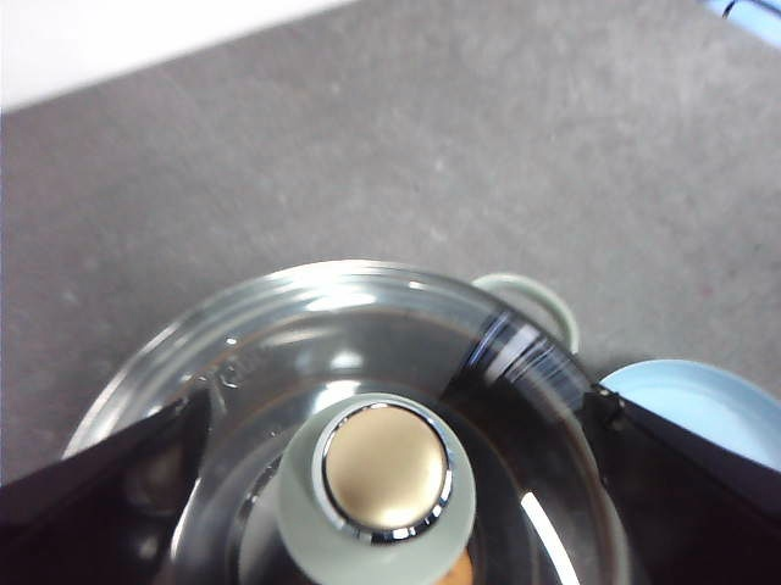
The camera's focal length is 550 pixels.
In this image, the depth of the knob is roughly 7.0 in.
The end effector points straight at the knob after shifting 0.2 in to the left and 1.7 in down.
